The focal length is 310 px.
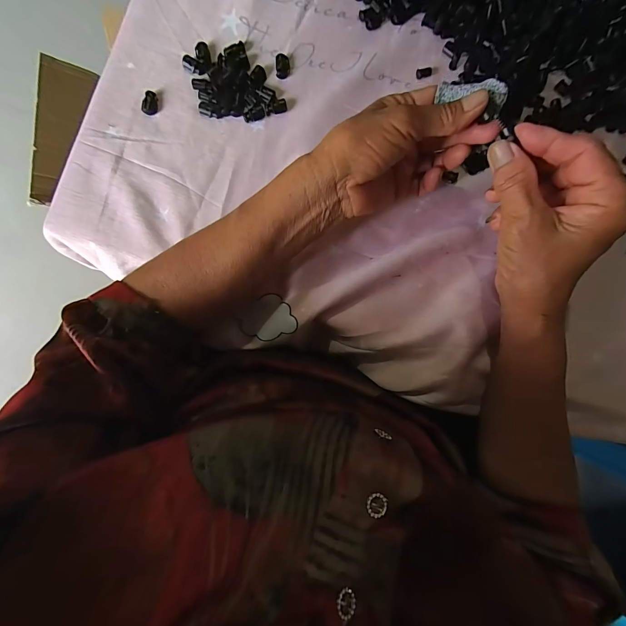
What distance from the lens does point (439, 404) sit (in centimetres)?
29.9

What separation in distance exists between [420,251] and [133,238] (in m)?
0.268

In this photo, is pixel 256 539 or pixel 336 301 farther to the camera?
pixel 336 301

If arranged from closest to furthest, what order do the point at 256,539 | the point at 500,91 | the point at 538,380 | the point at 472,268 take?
the point at 256,539 → the point at 500,91 → the point at 538,380 → the point at 472,268

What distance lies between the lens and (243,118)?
307mm

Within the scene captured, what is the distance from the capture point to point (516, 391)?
0.246 m

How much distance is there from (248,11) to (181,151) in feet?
0.526

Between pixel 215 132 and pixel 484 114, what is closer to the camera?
pixel 484 114

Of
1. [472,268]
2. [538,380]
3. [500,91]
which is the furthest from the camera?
[472,268]

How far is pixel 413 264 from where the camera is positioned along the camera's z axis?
0.942ft

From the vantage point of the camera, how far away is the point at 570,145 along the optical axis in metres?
0.192

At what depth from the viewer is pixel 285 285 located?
291 millimetres

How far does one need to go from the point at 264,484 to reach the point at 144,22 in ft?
1.438

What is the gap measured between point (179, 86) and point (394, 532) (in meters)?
0.410

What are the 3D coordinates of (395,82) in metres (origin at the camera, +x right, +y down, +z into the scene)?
(0.082, -0.228, 0.312)

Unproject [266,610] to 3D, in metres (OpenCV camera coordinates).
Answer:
(-0.021, 0.132, 0.140)

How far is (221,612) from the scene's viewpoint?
0.440 feet

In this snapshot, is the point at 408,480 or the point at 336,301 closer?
the point at 408,480

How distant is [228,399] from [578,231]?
0.883 feet

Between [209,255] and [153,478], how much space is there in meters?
0.146

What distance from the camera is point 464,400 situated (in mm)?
291

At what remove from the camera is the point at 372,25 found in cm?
31.2

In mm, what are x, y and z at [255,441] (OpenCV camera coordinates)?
(-30, 67, 164)
